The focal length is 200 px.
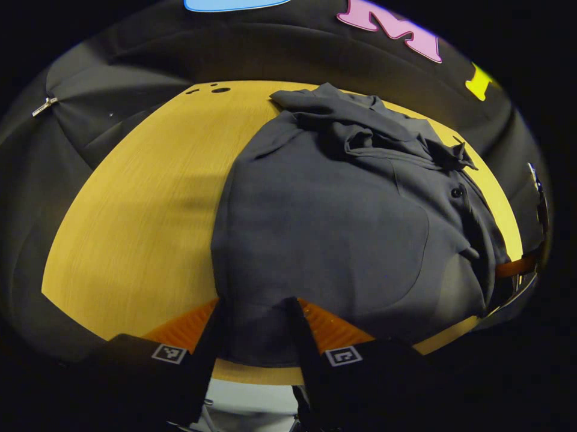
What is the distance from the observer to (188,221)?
0.17 meters

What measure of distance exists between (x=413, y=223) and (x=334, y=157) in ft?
0.45

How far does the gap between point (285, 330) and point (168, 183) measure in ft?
0.69

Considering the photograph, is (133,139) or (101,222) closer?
(101,222)

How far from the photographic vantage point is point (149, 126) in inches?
11.05

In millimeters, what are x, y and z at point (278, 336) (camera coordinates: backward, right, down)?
(-113, -4, 98)

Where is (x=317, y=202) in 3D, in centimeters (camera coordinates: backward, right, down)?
(-19.1, 2.9, -1.5)

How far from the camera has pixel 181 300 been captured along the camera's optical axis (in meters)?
0.12

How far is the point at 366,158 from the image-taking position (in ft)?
0.78

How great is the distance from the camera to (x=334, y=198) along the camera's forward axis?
0.20m

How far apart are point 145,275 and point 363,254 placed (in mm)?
199

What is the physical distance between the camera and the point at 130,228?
5.99 inches

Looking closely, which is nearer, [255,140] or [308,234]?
[308,234]

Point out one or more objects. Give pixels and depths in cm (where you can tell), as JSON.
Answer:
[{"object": "collar", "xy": [442, 152]}, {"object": "counter", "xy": [135, 228], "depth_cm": 15.4}]

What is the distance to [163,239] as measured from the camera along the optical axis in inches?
5.99

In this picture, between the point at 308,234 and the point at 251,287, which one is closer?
the point at 251,287

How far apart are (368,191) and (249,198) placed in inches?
5.28

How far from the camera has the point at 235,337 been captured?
109mm
